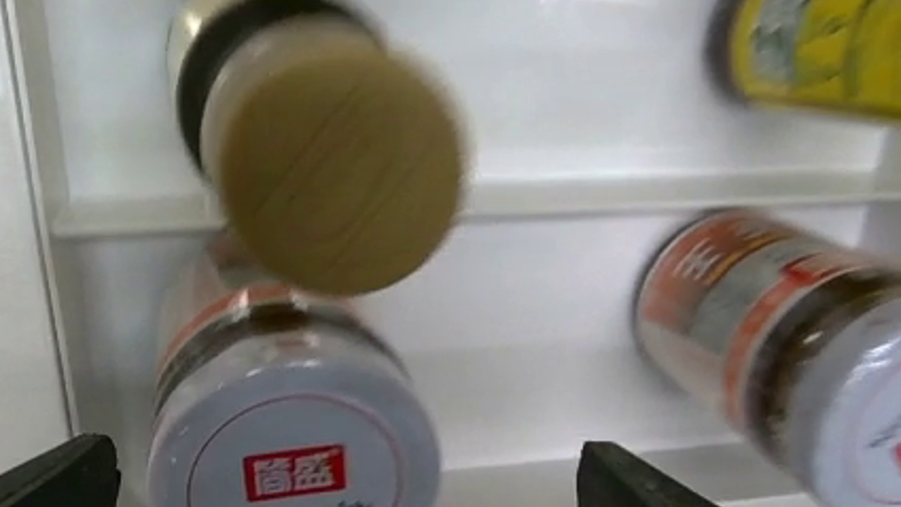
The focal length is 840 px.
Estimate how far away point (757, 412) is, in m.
0.218
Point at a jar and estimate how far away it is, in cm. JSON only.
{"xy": [889, 389], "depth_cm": 19.1}
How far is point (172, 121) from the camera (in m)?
0.227
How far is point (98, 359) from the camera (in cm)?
25.0
